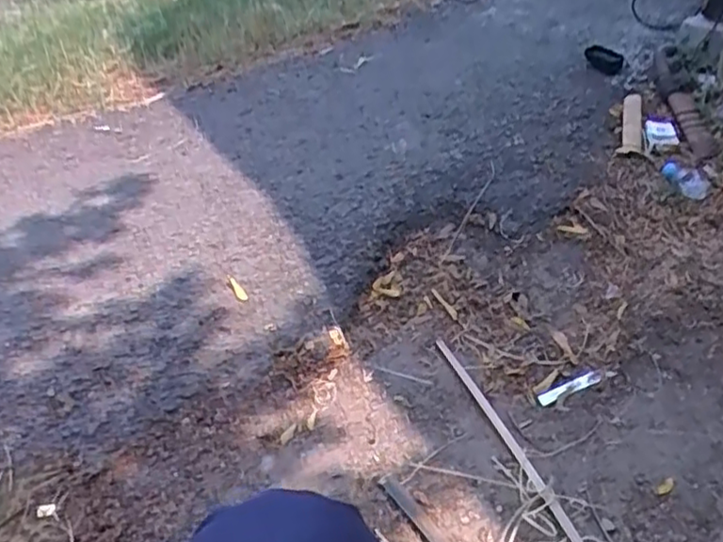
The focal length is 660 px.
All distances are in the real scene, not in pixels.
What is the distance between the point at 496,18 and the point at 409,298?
1.39 m

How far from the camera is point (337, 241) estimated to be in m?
1.38

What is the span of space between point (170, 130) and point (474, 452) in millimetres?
1380

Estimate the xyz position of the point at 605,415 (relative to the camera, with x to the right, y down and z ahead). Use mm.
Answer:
(403, 238, 1078)

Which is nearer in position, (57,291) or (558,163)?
(57,291)

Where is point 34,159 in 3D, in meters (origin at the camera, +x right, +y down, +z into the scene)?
(-1.011, -0.344, 2.047)

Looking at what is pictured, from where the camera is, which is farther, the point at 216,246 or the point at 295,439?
the point at 216,246

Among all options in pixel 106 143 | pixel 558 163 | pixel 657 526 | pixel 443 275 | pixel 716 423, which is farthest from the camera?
pixel 106 143

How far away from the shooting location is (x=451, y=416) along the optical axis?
3.622ft

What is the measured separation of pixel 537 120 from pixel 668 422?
894 millimetres

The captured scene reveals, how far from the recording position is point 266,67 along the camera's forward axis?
7.538 ft

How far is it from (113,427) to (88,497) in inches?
4.91

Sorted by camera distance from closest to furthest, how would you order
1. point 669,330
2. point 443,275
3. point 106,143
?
point 669,330, point 443,275, point 106,143

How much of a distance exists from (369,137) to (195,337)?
72.9 cm

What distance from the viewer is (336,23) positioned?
2415mm

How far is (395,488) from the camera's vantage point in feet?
3.24

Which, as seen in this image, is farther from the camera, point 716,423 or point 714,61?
point 714,61

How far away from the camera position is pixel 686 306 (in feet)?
4.08

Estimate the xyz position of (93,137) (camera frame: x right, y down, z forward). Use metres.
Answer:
(-0.845, -0.420, 2.091)

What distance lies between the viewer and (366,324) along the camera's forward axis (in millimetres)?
1280

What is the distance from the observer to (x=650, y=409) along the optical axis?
1.08 metres

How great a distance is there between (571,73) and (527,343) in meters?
0.99

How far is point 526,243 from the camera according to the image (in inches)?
55.52
